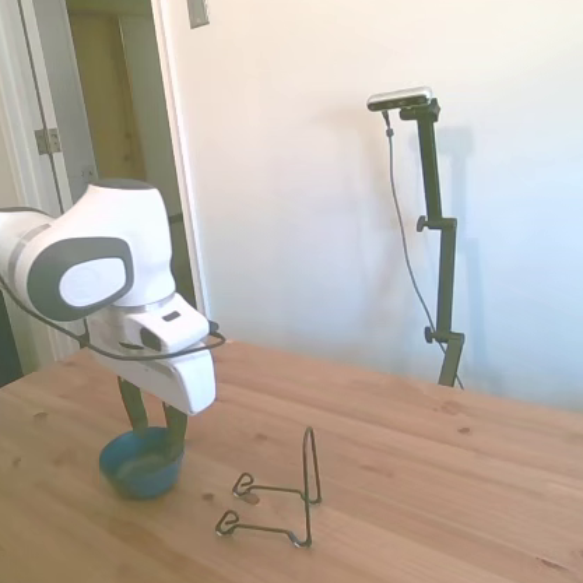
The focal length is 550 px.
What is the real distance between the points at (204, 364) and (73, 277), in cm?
17.6
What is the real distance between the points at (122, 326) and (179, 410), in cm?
12.9
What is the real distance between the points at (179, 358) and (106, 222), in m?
0.16
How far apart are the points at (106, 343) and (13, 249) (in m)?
0.19
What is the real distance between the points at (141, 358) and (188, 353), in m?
0.08
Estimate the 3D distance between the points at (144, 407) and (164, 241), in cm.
25.3
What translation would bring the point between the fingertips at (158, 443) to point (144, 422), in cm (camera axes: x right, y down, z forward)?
-2.0, -2.3, 1.4
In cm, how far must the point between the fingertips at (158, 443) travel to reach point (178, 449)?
4.0
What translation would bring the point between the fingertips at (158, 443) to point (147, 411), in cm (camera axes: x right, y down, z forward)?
-1.6, -3.8, 1.4
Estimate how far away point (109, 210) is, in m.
0.56
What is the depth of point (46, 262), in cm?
51.6
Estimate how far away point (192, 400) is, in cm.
59.7
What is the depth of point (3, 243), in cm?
58.2
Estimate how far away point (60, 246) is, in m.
0.52
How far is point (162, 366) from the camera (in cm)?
62.8
